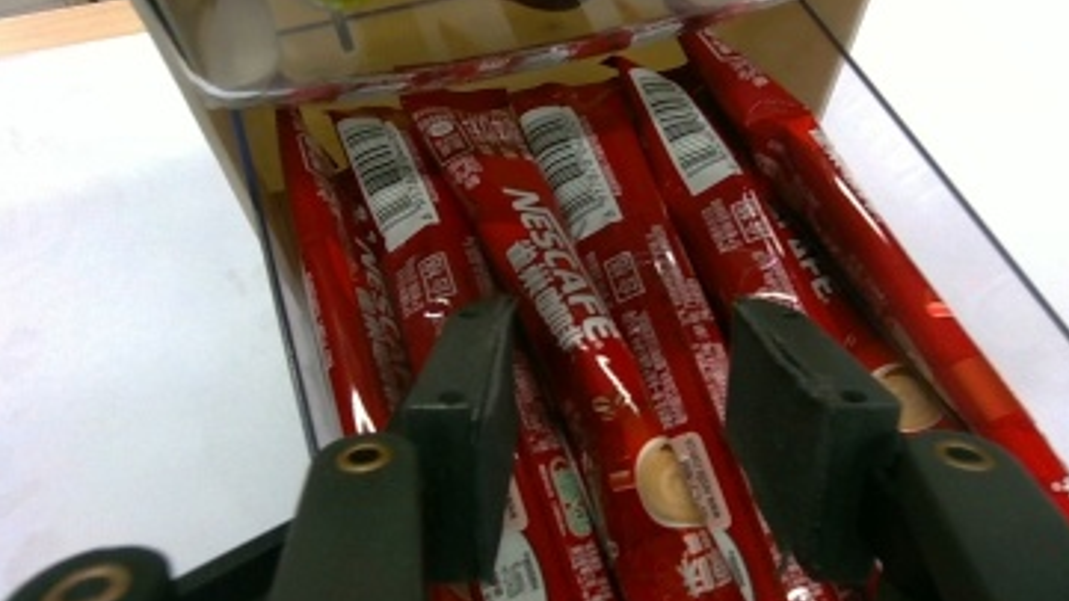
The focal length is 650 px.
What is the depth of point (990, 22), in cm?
29.1
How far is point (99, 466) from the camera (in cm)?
16.9
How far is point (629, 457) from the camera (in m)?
0.097
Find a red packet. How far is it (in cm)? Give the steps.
Location: (792, 149)
Opposite edges: (870, 306), (918, 272)
Size in the image = √((918 - 870)² + (306 - 272)²) = 59 px
Physical size ≈ 1.1 cm
Distance = focal length · physical size / size in the image = 650 · 1.1 / 59 = 12.1 cm
